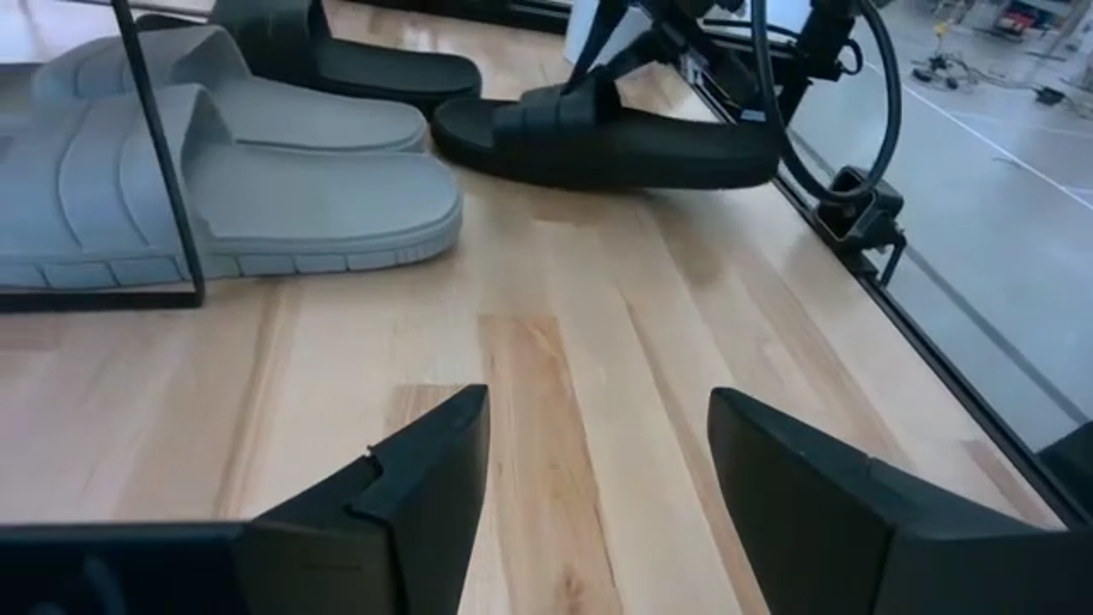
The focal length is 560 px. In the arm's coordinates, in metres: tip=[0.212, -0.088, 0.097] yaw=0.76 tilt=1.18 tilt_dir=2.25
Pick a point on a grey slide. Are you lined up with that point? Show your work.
Grey slide: pixel (298, 212)
Spot straight below the gripper: (520, 603)
Gap right in the picture ~ -0.127 m
Gap up in the picture ~ 0.177 m
Picture right, in the arm's axes = (cos(yaw), sin(yaw)) = (cos(0.76), sin(0.76)) = (0.725, 0.689)
Picture up, in the arm's axes = (-sin(yaw), cos(yaw)) = (-0.689, 0.725)
Move = gap right * picture right + gap up * picture up = -0.127 * (0.725, 0.689) + 0.177 * (-0.689, 0.725) = (-0.214, 0.041) m
Goal = tip + move = (0.212, -0.088) + (-0.214, 0.041) = (-0.002, -0.047) m
Distance to move = sqrt((-0.214)**2 + 0.041**2) = 0.218 m
Lined up (within 0.02 m)? 0.218 >= 0.02, so no
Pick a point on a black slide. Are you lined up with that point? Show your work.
Black slide: pixel (294, 53)
Spot straight below the gripper: (520, 603)
Gap right in the picture ~ -0.195 m
Gap up in the picture ~ 0.371 m
Picture right, in the arm's axes = (cos(yaw), sin(yaw)) = (cos(0.76), sin(0.76)) = (0.725, 0.689)
Picture up, in the arm's axes = (-sin(yaw), cos(yaw)) = (-0.689, 0.725)
Move = gap right * picture right + gap up * picture up = -0.195 * (0.725, 0.689) + 0.371 * (-0.689, 0.725) = (-0.397, 0.135) m
Goal = tip + move = (0.212, -0.088) + (-0.397, 0.135) = (-0.185, 0.047) m
Distance to move = sqrt((-0.397)**2 + 0.135**2) = 0.419 m
Lined up (within 0.02 m)? 0.419 >= 0.02, so no
